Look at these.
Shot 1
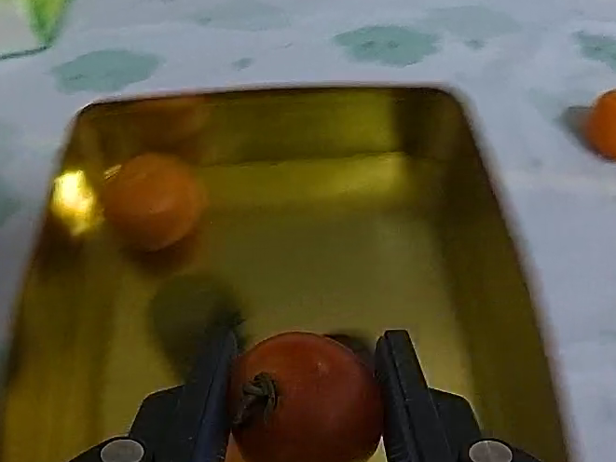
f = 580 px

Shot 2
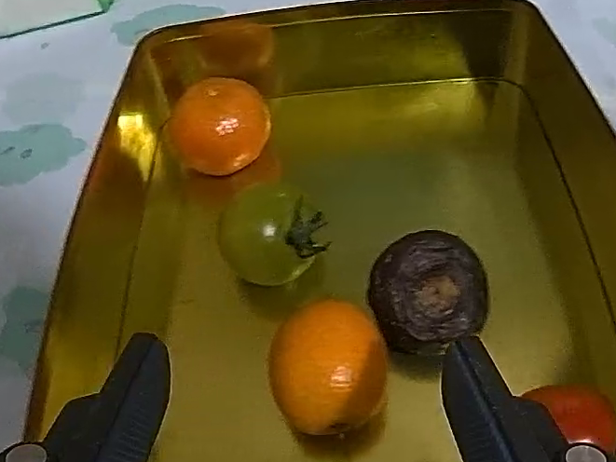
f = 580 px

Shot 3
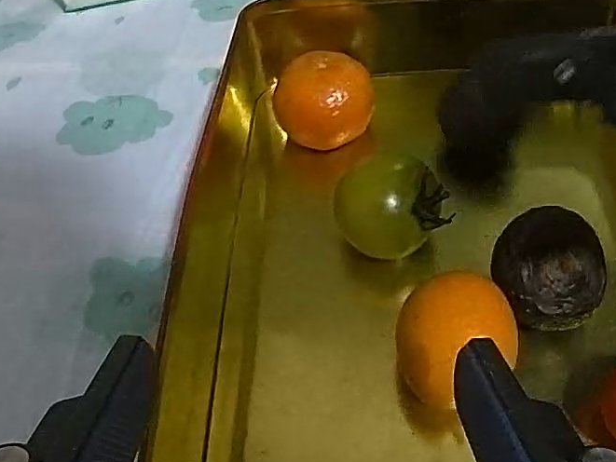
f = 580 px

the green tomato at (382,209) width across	36 millimetres
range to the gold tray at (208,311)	172 millimetres
